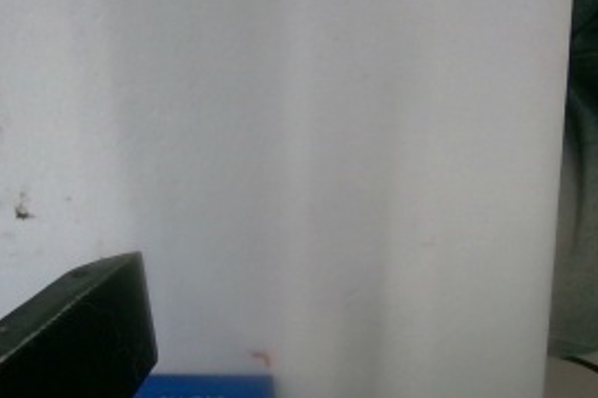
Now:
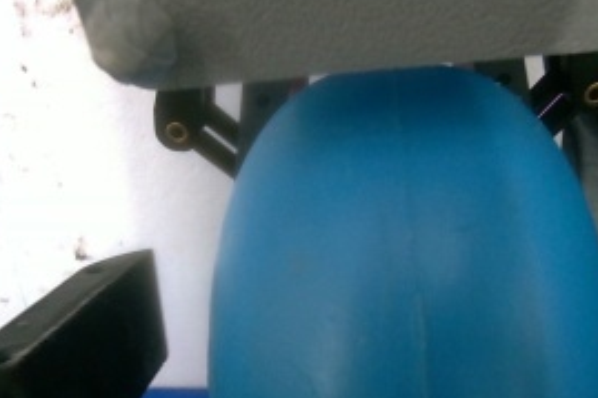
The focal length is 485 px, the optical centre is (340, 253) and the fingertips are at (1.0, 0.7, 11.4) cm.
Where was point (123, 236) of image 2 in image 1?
[71, 191]
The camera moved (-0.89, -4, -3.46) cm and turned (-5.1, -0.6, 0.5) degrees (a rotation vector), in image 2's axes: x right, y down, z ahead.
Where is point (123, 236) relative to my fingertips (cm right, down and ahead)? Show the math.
Match in image 1: (71, 191)
Lens distortion: small
Corrected for the turn = (71, 191) rotated by (5.1, 0.6, -0.5) degrees = (73, 149)
Disparity in y = 149 - 236 = -87 px
Pixels from centre = 149 - 253 = -104 px
Depth = (focal length * move down - pixels from centre * move ahead) / disparity = (485 * (-4) - (-104) * (-3.46)) / (-87) = (-1940 - 359.84) / (-87) = -2299.84 / (-87) = 26.4 cm
Right of the camera = (x - centre x) * depth / focal length = (123 - 340) * 26.4 / 485 = -11.8 cm
Down from the camera = (y - centre y) * depth / focal length = (236 - 253) * 26.4 / 485 = -0.9 cm
From the fingertips = (right, down, depth) - fingertips = (-11.8, -0.9, 26.4) - (1.0, 0.7, 11.4) = (-12.8, -1.6, 15.0) cm
If I closed now, would that point be between the fingertips? no
